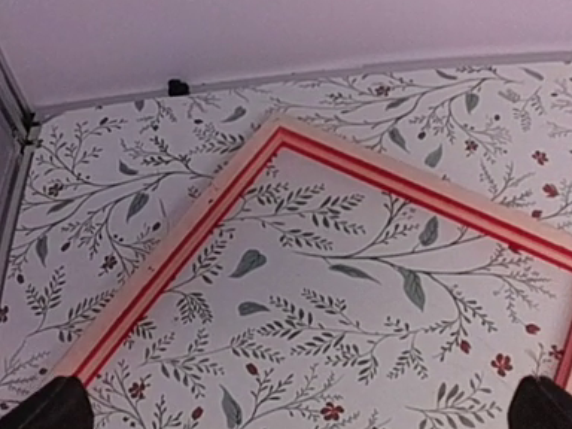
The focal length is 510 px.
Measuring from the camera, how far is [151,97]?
0.525 meters

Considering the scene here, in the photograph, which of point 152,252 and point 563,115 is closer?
point 152,252

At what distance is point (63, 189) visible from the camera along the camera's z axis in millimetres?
454

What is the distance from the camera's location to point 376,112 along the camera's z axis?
1.600 ft

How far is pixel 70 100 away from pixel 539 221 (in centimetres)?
50.2

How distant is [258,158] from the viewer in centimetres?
45.5

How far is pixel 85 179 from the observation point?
0.461 meters

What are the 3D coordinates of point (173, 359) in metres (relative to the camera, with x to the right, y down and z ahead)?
(-0.082, 0.108, 0.359)

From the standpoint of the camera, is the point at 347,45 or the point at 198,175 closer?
the point at 198,175

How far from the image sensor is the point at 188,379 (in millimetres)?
351

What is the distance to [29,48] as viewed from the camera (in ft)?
1.553

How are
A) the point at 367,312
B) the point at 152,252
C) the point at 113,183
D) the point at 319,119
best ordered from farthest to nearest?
1. the point at 319,119
2. the point at 113,183
3. the point at 152,252
4. the point at 367,312

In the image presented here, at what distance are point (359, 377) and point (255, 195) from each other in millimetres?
181

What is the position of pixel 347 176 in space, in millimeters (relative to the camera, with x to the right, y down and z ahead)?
(55, -33, 446)

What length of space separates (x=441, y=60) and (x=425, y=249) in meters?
0.247

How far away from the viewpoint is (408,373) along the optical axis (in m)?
0.344

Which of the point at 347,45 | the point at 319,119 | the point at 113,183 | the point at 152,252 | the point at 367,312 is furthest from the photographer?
the point at 347,45

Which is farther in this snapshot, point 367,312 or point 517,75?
point 517,75

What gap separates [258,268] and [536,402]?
0.321m

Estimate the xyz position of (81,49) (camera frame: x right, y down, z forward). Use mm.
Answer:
(-218, -169, 487)

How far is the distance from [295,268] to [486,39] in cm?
35.3

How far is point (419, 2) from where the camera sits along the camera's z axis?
0.482m

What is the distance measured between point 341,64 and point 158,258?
0.971 ft
